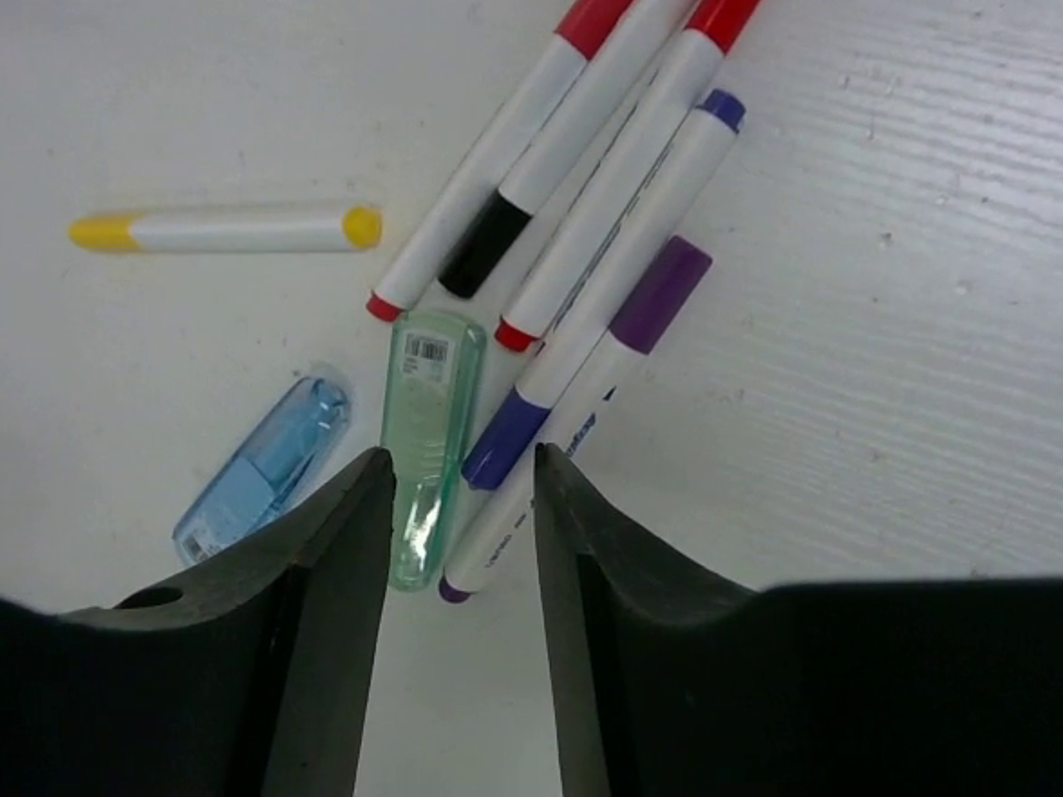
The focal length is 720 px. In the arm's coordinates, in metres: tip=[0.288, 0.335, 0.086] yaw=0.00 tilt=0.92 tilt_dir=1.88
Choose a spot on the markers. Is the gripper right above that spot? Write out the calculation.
Markers: at (651, 215)
Going straight down, the gripper lands at: (538, 436)
Offset right in the image ≈ 0.032 m
Offset up in the image ≈ 0.057 m
Image right, in the arm's axes = (cos(yaw), sin(yaw)) = (cos(0.00), sin(0.00)) = (1.000, 0.000)
Image up, in the arm's axes = (-sin(yaw), cos(yaw)) = (0.000, 1.000)
Move = offset right · image right + offset up · image up = 0.032 · (1.000, 0.000) + 0.057 · (0.000, 1.000) = (0.032, 0.057) m
Goal = tip + move = (0.288, 0.335) + (0.032, 0.057) = (0.320, 0.392) m
Length of the move = √(0.032² + 0.057²) = 0.065 m
Lined up (within 0.02 m)? 0.065 ≥ 0.02, so no
